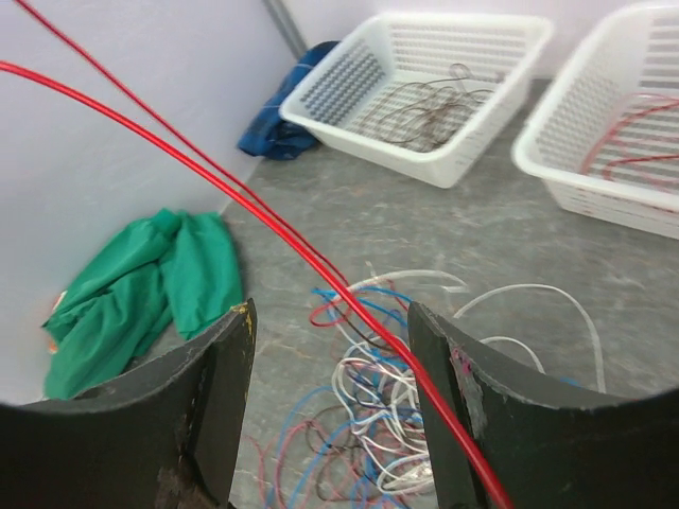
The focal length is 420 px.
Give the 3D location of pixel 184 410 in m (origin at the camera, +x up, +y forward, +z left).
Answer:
(-0.030, 0.079, 0.029)

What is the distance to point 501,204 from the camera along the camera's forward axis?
523mm

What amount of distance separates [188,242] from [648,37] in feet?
2.203

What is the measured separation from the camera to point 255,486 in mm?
461

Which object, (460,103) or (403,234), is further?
(460,103)

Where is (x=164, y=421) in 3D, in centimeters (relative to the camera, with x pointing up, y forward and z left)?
(-2.8, 7.0, 2.9)

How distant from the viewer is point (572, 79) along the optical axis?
453mm

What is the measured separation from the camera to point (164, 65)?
2.324ft

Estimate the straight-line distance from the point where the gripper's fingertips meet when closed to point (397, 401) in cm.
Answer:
32.8

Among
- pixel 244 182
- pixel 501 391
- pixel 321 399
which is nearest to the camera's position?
pixel 501 391

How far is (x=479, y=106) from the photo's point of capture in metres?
0.623

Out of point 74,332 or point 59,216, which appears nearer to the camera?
point 74,332

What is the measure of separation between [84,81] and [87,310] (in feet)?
1.153

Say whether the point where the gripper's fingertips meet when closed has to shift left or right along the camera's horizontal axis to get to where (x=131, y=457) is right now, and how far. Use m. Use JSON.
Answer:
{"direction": "left", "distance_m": 0.028}

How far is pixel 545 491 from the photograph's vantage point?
0.059 meters

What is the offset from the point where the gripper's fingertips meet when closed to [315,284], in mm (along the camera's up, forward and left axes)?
(-21, 437, 29)

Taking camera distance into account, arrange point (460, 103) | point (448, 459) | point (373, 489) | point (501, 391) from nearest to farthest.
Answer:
point (501, 391) < point (448, 459) < point (373, 489) < point (460, 103)

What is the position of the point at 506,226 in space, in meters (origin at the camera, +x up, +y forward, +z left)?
(0.035, 0.503, -0.206)

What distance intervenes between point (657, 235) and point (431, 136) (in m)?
0.326

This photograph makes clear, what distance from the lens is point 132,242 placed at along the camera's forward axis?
2.227 feet

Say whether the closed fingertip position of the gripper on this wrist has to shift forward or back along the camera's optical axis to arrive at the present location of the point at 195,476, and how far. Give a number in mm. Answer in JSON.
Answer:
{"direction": "back", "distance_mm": 64}

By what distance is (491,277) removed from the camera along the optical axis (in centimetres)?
47.6

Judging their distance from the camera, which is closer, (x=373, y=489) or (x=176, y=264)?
(x=373, y=489)

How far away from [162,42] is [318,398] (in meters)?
0.630

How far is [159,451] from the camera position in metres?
0.068

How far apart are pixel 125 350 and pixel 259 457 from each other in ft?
0.960

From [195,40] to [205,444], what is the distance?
80.3 centimetres
